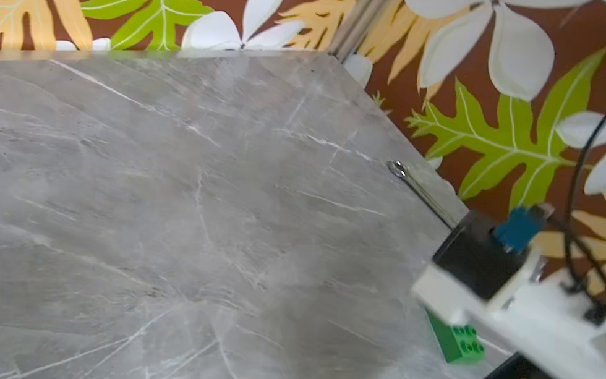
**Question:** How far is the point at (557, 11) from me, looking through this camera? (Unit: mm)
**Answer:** Roughly 635 millimeters from the viewpoint.

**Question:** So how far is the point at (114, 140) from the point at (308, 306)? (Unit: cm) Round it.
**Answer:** Just about 24 centimeters.

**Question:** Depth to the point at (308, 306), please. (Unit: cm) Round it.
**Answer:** 40 centimeters from the camera.

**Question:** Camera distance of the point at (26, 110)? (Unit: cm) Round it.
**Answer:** 35 centimeters from the camera.

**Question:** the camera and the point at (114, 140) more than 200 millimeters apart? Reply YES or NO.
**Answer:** YES

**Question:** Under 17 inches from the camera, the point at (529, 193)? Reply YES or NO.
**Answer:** NO

